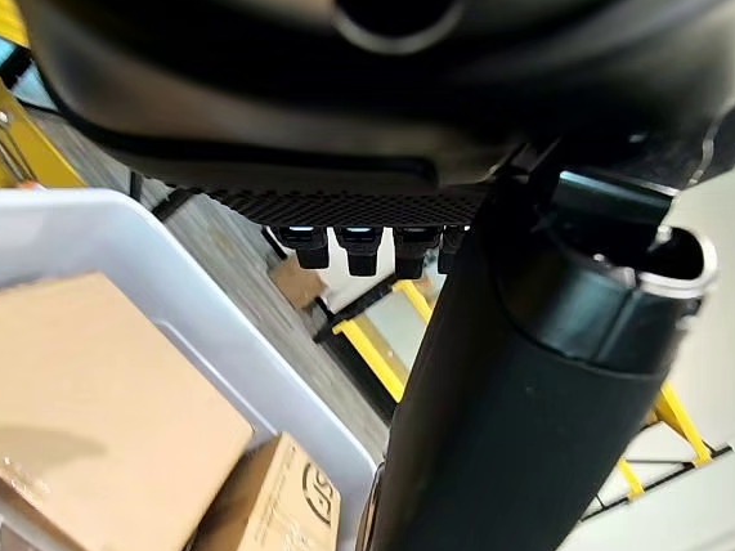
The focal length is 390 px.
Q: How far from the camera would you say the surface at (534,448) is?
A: 62mm
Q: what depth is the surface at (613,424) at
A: 59mm
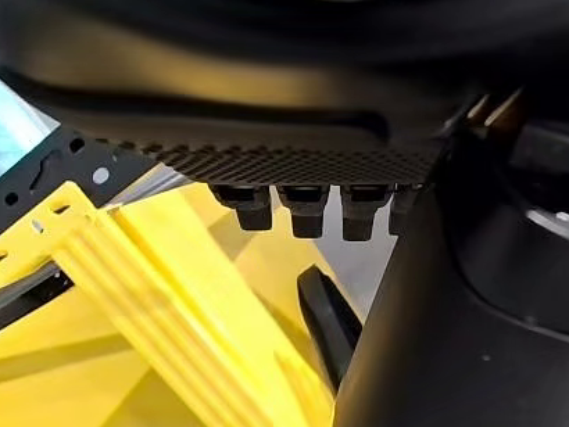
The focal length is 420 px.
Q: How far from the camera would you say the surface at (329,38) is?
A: 50mm
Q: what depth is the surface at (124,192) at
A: 296mm
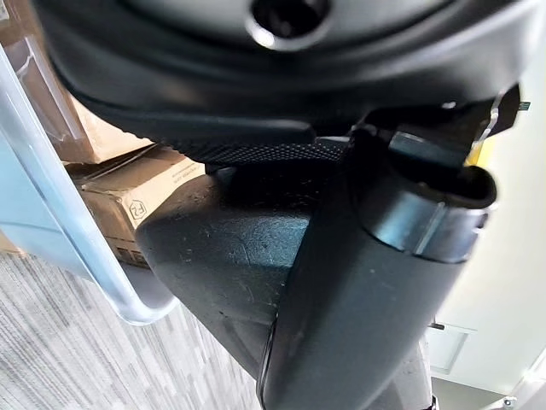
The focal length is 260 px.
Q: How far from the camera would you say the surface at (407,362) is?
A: 127mm
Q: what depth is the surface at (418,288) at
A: 61mm
